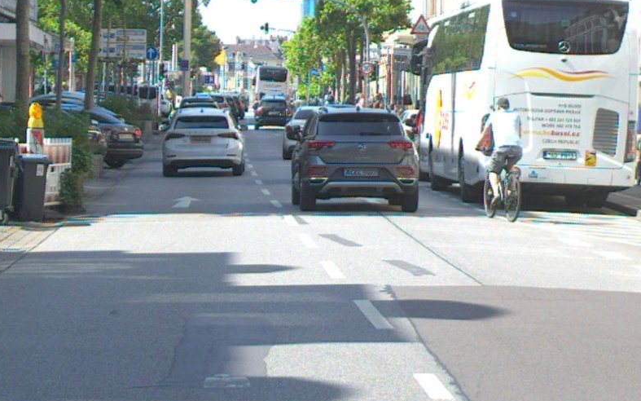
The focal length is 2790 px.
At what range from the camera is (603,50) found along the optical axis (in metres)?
44.6

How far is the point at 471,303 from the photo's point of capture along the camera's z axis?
74.0ft

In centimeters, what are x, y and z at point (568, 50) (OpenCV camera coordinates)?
(395, -239, 4457)

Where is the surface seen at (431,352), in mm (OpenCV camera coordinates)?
(709, 964, 17892)

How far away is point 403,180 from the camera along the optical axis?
40951mm

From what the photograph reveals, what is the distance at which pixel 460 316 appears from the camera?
20.9 meters

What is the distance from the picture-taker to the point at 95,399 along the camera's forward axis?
1513cm

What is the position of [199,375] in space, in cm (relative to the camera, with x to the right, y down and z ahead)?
(-71, 102, 1639)

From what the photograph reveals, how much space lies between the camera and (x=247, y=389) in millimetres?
15596

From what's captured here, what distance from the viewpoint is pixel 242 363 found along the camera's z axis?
17.1 meters

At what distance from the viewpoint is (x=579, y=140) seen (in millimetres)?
44566

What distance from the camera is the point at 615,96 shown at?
146ft
